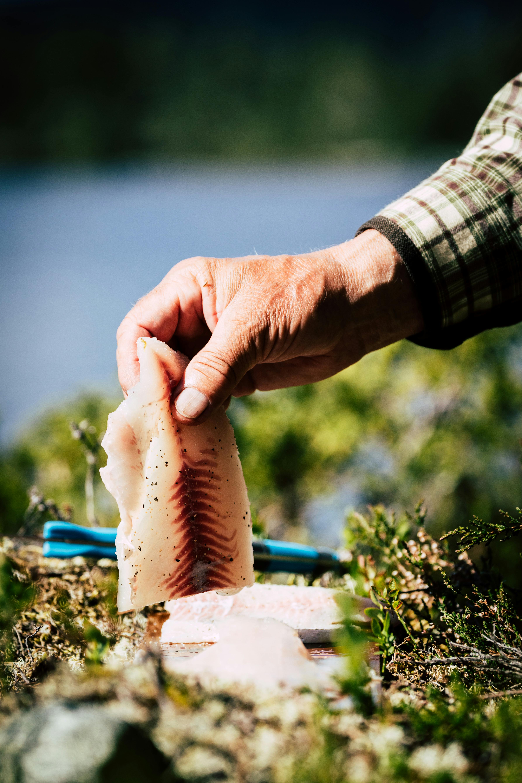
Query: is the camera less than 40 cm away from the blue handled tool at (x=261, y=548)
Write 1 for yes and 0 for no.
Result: 0
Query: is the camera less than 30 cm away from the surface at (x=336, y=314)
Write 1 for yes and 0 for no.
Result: 0
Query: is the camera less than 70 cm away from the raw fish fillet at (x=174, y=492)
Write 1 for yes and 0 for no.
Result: 1
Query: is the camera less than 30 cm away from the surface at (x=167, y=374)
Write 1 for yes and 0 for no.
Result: 0
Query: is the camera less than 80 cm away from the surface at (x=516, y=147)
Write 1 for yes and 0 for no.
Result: 1
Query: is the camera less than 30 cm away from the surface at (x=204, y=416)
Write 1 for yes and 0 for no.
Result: 0
